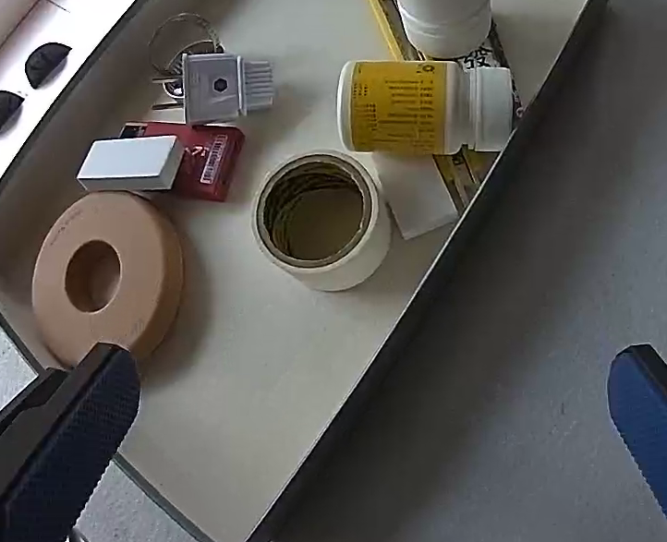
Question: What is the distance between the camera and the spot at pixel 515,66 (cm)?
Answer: 22.7

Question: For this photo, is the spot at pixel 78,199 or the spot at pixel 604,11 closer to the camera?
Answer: spot at pixel 604,11

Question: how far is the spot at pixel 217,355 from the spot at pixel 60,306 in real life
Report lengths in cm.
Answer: 7.9

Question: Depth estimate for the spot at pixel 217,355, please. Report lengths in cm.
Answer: 23.2

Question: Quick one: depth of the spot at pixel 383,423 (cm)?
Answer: 21.0

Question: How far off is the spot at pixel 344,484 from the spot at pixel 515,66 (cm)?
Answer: 18.7

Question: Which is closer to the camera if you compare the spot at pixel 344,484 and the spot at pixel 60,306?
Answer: spot at pixel 344,484

